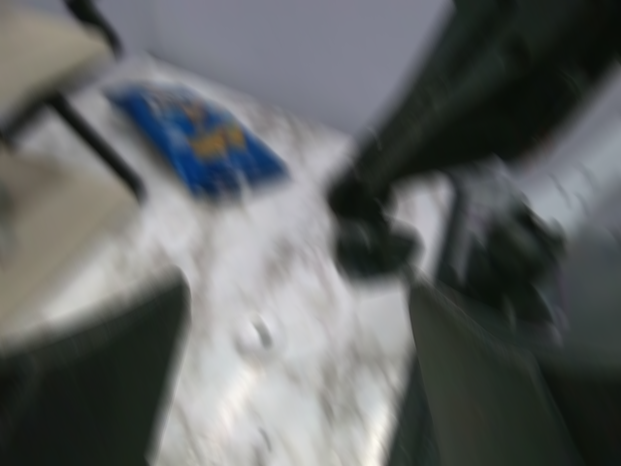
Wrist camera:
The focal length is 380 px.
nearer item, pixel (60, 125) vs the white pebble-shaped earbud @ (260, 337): The white pebble-shaped earbud @ (260, 337)
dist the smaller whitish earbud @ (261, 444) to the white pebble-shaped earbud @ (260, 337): 105 mm
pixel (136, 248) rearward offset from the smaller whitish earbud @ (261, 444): 130 mm
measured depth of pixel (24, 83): 311 mm
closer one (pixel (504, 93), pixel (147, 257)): Pixel (504, 93)
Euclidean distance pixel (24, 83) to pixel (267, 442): 383 mm
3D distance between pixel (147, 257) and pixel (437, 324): 451 mm
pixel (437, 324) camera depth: 112 mm
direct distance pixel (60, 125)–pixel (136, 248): 311 mm
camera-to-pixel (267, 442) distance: 364 mm
